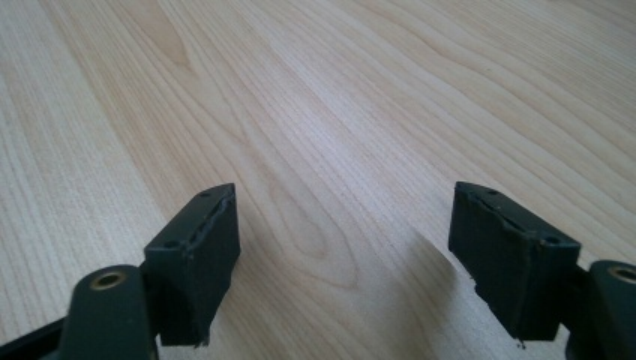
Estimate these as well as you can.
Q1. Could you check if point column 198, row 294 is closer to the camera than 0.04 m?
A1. No.

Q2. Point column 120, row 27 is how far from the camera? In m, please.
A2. 0.159 m.

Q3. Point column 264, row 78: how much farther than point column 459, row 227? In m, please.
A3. 0.060 m.

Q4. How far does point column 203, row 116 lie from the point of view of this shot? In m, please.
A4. 0.133 m.

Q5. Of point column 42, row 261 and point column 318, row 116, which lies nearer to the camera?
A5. Point column 42, row 261.

